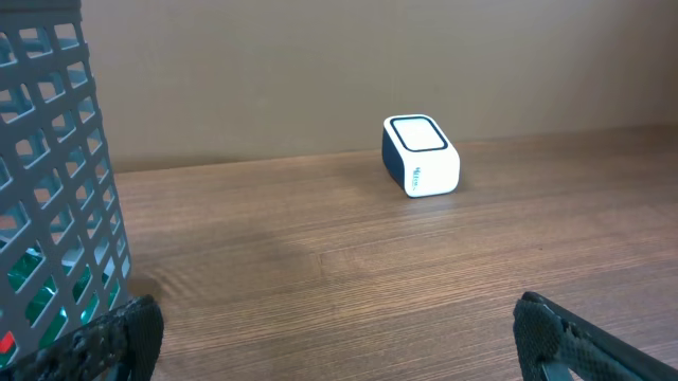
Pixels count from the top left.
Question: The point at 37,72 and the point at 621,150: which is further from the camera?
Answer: The point at 621,150.

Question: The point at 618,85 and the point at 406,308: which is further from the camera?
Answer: The point at 618,85.

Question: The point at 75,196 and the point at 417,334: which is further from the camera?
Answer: The point at 417,334.

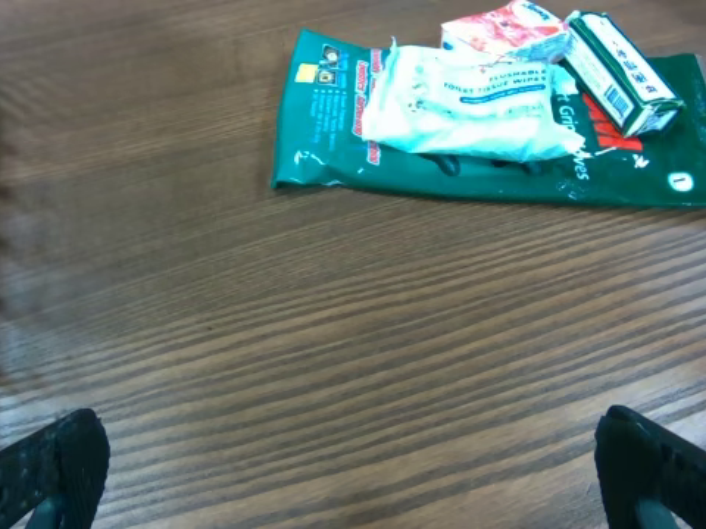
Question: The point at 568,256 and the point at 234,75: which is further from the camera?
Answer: The point at 234,75.

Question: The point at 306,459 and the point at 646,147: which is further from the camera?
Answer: The point at 646,147.

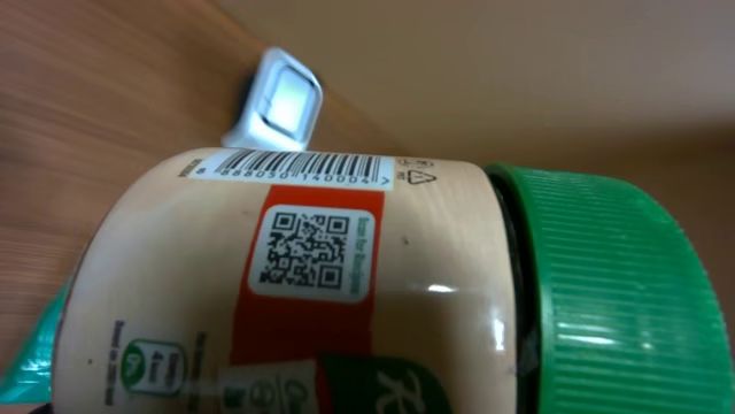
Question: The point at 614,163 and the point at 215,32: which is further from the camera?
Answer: The point at 614,163.

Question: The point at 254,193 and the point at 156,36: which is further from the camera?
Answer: The point at 156,36.

